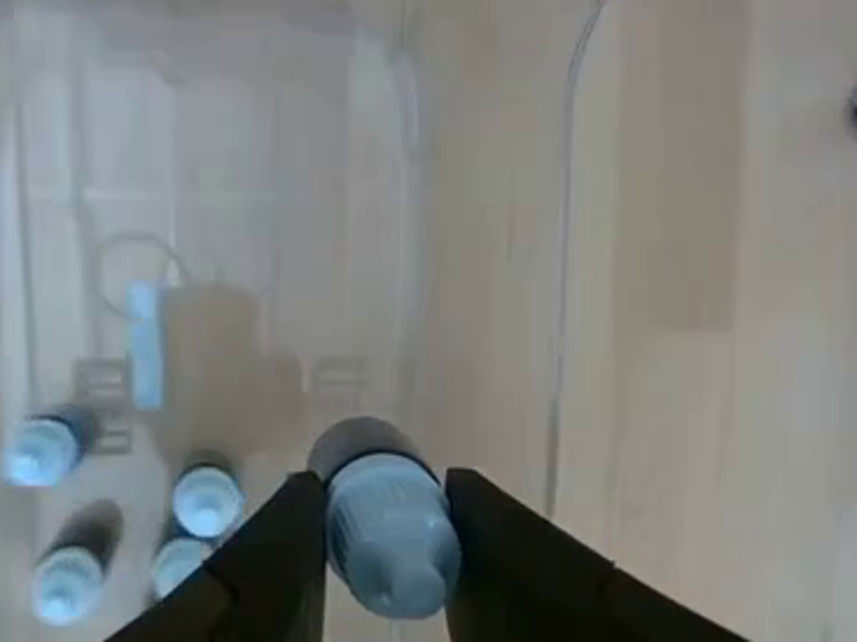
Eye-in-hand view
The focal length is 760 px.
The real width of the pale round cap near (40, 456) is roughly 1.9 centimeters.
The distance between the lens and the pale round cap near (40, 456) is 19.5 centimeters.
